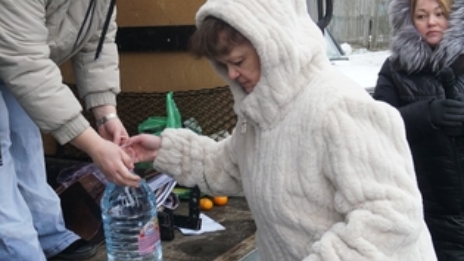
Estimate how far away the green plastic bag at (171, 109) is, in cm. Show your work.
Edges: (137, 128), (181, 115)
Real span ~ 21.6 cm
Apparent span = sqrt((181 - 137)**2 + (128 - 115)**2) = 46 px
Focal length ~ 790 px
Distance from the camera = focal length * real span / apparent span = 790 * 21.6 / 46 = 371.0 cm
